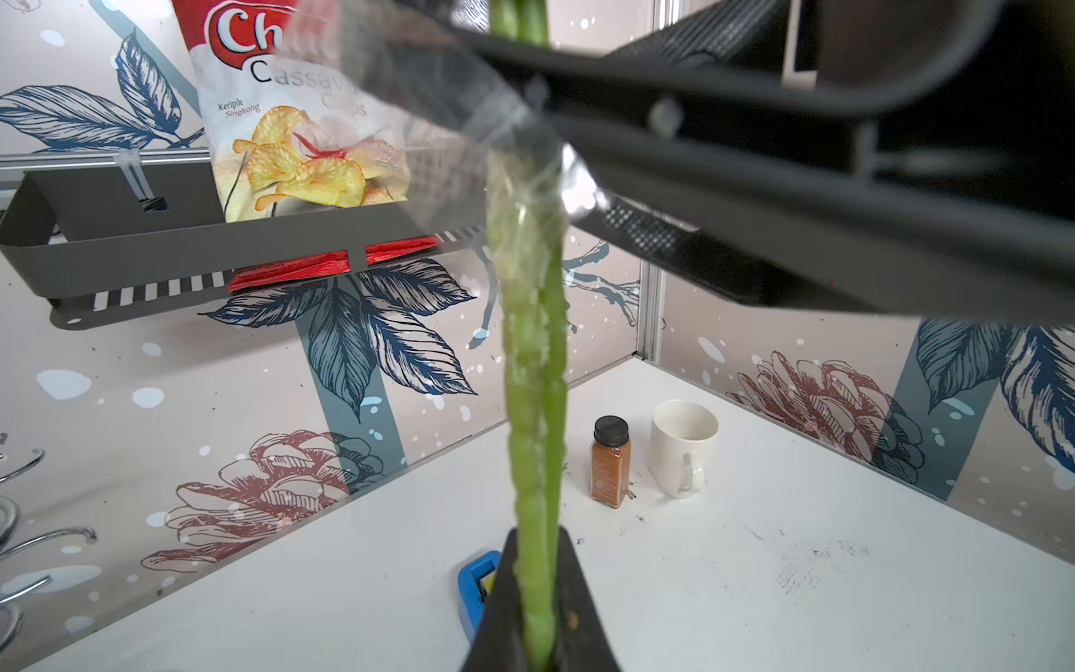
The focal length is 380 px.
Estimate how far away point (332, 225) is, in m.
0.320
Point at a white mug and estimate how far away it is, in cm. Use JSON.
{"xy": [685, 425], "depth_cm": 51.9}
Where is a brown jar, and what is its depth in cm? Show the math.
Position in the image: (610, 453)
Opposite edges: (608, 505), (612, 416)
Span in pixels = √((612 - 608)² + (505 - 416)²) = 89 px
Physical span ≈ 11.5 cm
Distance = focal length × physical span / span in pixels = 380 × 11.5 / 89 = 49.1 cm
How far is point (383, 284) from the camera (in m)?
0.530
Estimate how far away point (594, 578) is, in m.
0.417
